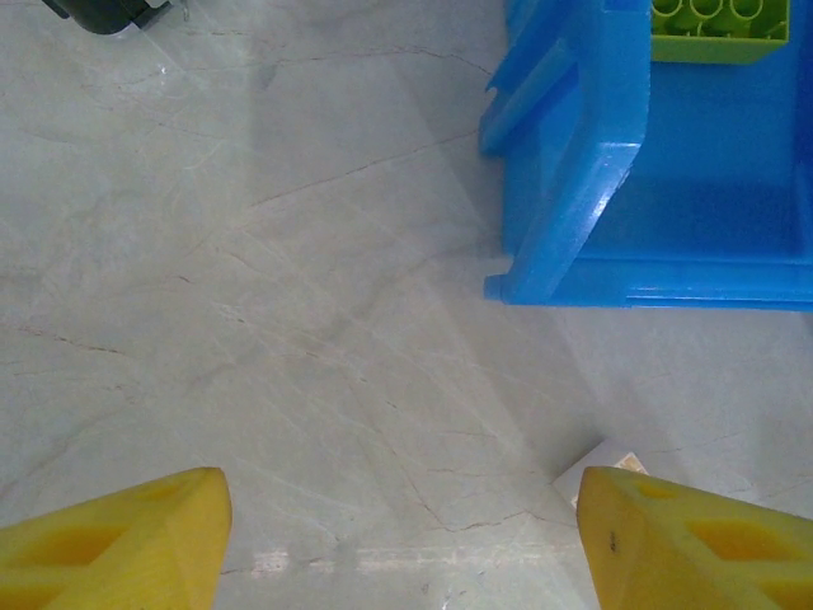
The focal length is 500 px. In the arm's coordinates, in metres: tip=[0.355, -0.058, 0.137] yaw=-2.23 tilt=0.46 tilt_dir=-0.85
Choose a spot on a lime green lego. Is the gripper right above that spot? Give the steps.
Lime green lego: at (692, 31)
Going straight down, the gripper lands at: (374, 391)
Error right in the picture ≈ 0.123 m
Error up in the picture ≈ 0.141 m
Picture right, in the arm's axes = (cos(yaw), sin(yaw)) = (cos(-2.23), sin(-2.23)) = (-0.612, -0.790)
Picture up, in the arm's axes = (-sin(yaw), cos(yaw)) = (0.790, -0.612)
Move = error right × picture right + error up × picture up = 0.123 × (-0.612, -0.790) + 0.141 × (0.790, -0.612) = (0.036, -0.183) m
Goal = tip + move = (0.355, -0.058) + (0.036, -0.183) = (0.391, -0.241) m
Distance to move = √(0.036² + (-0.183)²) = 0.187 m
Lined up (within 0.02 m)? 0.187 ≥ 0.02, so no
